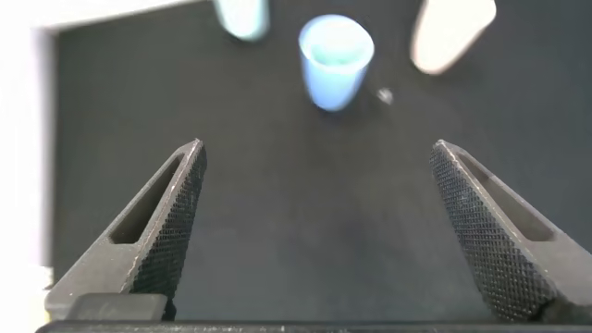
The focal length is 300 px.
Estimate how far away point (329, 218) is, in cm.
37.0
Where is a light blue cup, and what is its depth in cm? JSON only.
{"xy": [334, 40], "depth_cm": 35.4}
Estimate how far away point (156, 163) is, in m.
0.40
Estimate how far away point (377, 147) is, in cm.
39.8
